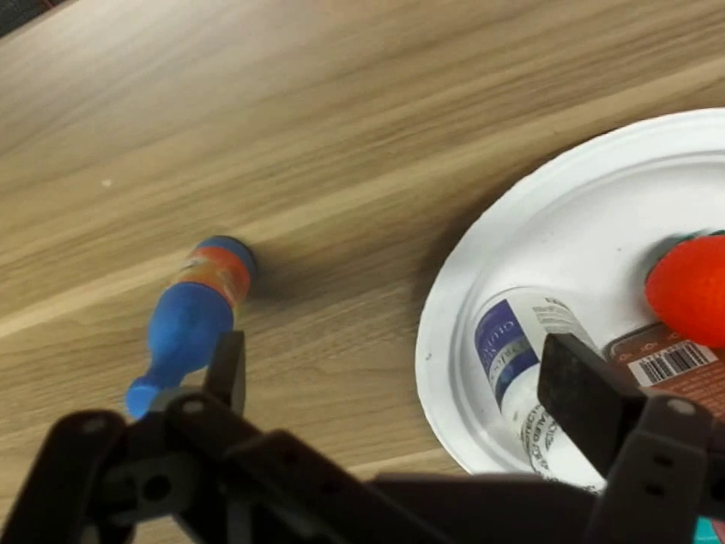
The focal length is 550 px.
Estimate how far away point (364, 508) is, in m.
0.079
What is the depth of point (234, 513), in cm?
9.7
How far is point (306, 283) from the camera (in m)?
0.279
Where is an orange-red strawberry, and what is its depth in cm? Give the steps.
Position in the image: (711, 290)
Opposite edges: (708, 236), (708, 347)
Size in pixels = 347 - 236 = 111 px
Physical size: about 4.4 cm
Depth = focal length * physical size / size in pixels = 550 * 4.4 / 111 = 21.8 cm
